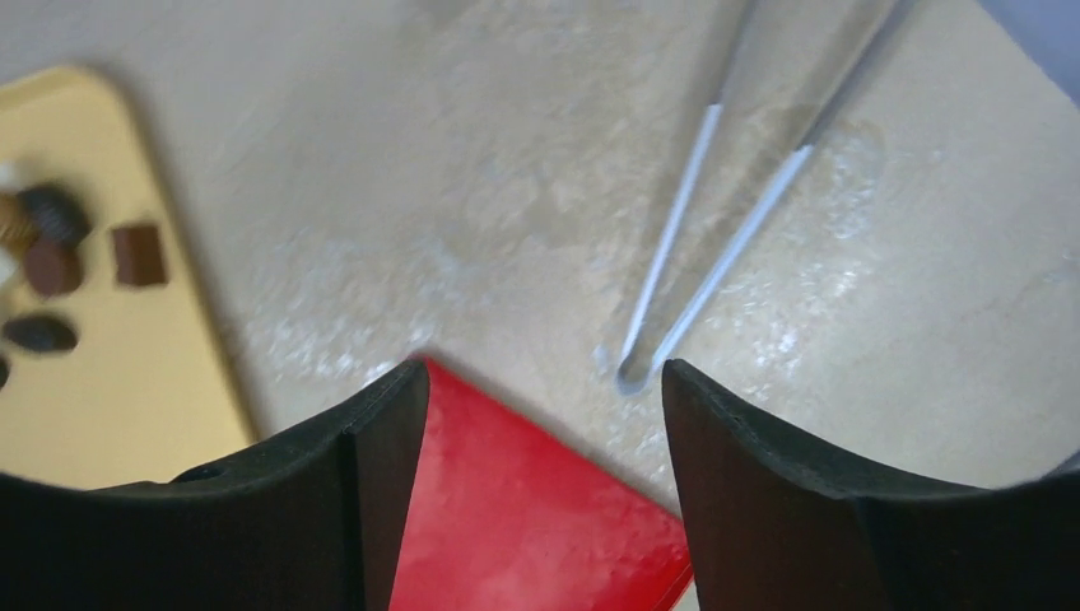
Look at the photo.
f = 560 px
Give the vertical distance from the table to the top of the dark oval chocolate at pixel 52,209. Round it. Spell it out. Three centimetres
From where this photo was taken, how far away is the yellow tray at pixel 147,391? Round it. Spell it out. Thirty-three centimetres
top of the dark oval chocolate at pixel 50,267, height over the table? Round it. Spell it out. Two centimetres
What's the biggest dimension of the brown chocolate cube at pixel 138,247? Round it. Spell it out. Three centimetres
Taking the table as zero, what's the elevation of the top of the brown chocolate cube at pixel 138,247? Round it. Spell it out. Two centimetres
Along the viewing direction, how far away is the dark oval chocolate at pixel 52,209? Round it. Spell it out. Twenty-nine centimetres
